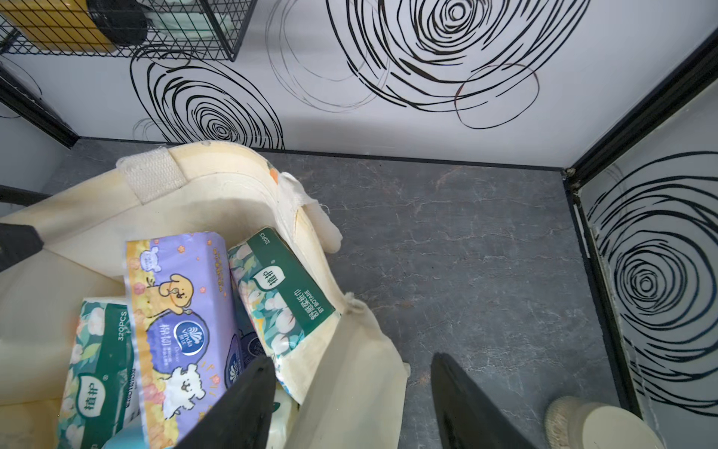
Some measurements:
Is the elephant tissue pack at 188,348 leftwards compared to the claw?
=> yep
How far is the elephant tissue pack at 188,348 beyond where the jaws currently end, along the gripper axis, in centimetres? Just the number.
=> 5.8
